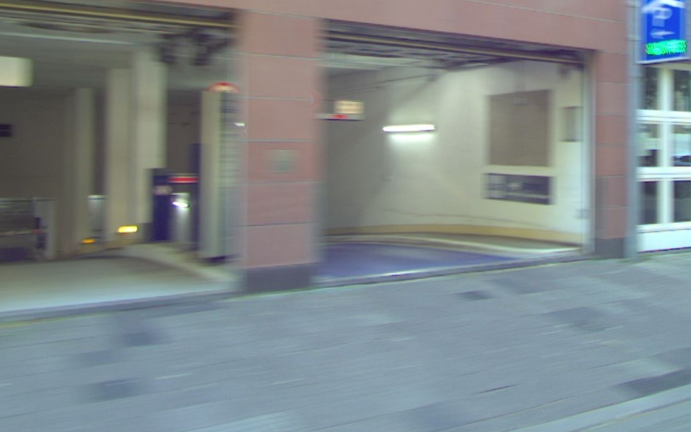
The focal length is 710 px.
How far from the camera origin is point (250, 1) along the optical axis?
255 inches

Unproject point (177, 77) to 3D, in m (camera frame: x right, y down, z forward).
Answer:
(-4.09, -3.31, 18.05)

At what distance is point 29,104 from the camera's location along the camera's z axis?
25243 mm

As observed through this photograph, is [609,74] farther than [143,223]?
No

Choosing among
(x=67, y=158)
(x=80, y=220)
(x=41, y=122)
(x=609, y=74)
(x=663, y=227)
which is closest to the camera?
(x=609, y=74)

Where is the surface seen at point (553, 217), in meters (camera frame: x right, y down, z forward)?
(2.85, 0.03, 9.50)

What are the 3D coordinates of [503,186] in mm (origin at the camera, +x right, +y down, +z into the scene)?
(2377, -416, 10447)

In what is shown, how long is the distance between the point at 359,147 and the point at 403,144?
1843mm

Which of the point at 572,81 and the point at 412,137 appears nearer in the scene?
the point at 572,81

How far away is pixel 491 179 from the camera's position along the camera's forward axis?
35.3 feet

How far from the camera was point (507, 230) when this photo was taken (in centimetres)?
1039

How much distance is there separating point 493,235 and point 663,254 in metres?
2.32

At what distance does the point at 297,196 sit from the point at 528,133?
4373mm

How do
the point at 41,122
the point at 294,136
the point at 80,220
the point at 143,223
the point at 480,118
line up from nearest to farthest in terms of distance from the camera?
the point at 294,136 → the point at 480,118 → the point at 143,223 → the point at 80,220 → the point at 41,122

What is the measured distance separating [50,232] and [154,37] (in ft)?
68.9

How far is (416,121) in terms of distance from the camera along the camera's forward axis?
1251cm

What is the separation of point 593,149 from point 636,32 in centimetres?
147

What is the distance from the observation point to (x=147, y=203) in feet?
37.4

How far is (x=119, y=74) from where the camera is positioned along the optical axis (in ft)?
48.6

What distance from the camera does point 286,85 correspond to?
6.72m

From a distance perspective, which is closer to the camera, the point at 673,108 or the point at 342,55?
the point at 673,108

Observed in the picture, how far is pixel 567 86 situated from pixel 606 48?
848mm

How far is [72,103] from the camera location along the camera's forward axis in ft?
65.8
